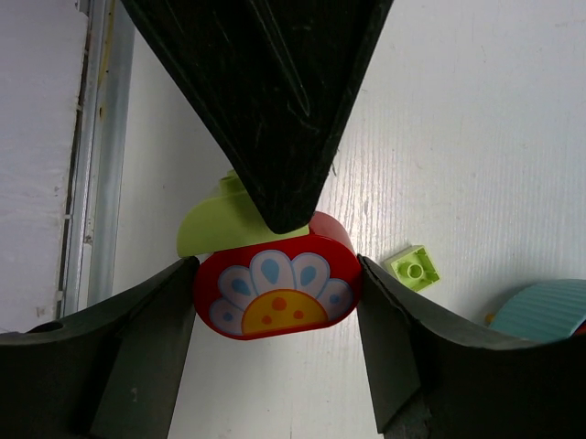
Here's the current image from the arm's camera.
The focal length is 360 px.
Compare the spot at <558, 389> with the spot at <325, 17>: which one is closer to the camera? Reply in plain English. Between the spot at <558, 389> and the spot at <325, 17>, the one closer to the camera is the spot at <558, 389>.
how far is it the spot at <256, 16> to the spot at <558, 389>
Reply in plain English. Going straight from the spot at <256, 16> to the spot at <558, 389> covers 8.5 cm.
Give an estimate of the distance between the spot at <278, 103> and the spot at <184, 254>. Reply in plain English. The real-world distance between the spot at <278, 103> and the spot at <184, 254> is approximately 6.6 cm.
